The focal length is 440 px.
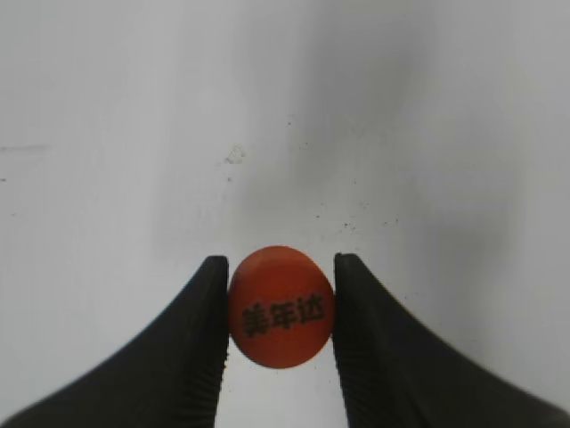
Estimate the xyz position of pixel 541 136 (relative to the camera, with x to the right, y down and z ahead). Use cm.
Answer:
(10.0, -2.4, 17.4)

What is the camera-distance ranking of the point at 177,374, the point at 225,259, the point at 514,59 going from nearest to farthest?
the point at 177,374 → the point at 225,259 → the point at 514,59

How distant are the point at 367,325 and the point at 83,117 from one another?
0.156 meters

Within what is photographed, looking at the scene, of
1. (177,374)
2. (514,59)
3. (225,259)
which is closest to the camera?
(177,374)

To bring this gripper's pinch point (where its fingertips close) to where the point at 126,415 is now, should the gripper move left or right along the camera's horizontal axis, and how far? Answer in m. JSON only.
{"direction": "left", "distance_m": 0.020}

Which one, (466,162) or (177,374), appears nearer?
(177,374)

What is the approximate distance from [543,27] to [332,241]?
11.8cm

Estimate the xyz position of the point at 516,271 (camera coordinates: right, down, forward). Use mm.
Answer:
(92, 29, 176)

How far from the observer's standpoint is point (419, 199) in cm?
17.7

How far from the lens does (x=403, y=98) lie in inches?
6.94

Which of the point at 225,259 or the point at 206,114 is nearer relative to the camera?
the point at 225,259

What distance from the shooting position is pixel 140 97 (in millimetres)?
184

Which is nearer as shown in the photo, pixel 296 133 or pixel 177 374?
pixel 177 374

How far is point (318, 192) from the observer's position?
7.08 inches

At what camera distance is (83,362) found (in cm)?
19.0

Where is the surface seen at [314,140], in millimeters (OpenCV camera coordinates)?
(11, -24, 179)

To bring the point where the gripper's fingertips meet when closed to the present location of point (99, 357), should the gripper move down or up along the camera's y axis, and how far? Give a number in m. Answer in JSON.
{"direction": "down", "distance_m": 0.043}

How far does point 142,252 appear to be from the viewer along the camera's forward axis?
0.187m

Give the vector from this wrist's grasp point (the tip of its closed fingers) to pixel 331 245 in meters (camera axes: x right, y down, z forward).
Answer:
(0.020, -0.006, 0.059)

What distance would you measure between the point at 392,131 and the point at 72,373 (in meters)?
0.170

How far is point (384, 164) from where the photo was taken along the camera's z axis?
17.8cm

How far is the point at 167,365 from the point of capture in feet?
0.232

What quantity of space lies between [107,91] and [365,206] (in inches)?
4.65

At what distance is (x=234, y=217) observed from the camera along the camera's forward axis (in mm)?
183

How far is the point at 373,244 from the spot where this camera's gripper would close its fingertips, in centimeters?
6.9

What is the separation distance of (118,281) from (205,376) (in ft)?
0.387
